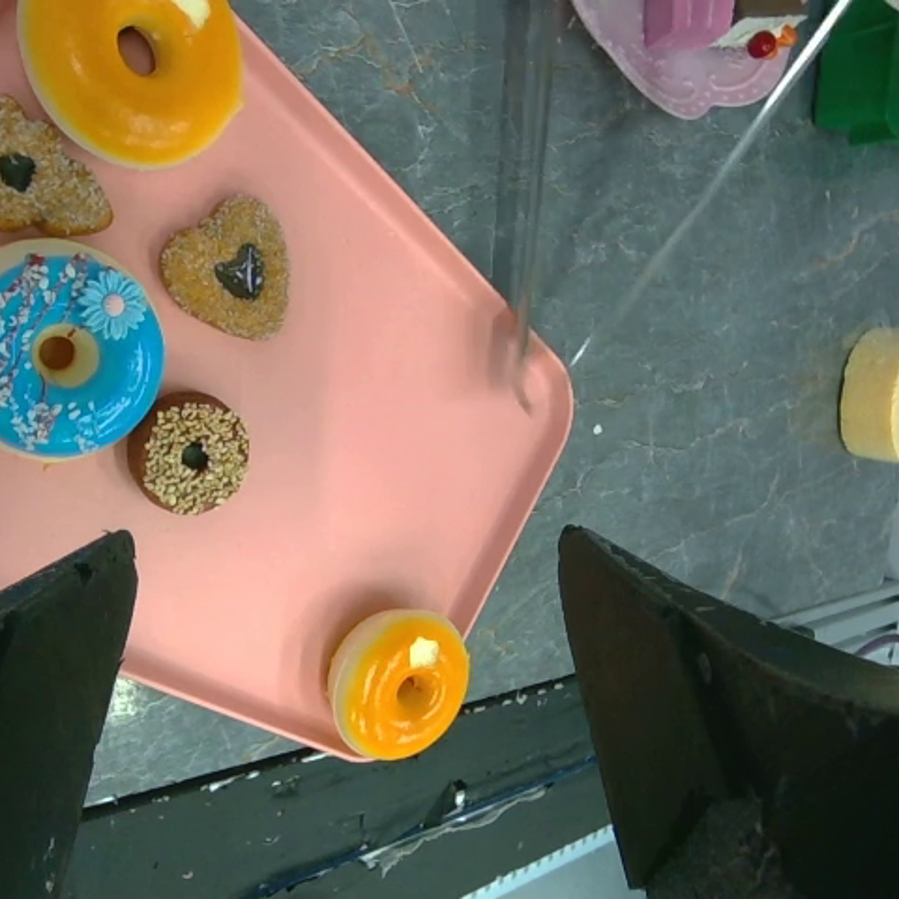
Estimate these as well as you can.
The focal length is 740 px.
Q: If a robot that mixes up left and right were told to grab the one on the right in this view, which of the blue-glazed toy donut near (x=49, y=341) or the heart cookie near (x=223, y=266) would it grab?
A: The blue-glazed toy donut
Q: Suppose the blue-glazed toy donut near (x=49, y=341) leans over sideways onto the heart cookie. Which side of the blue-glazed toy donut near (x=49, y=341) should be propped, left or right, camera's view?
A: Right
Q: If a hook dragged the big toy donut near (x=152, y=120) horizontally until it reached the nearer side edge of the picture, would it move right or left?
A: Left
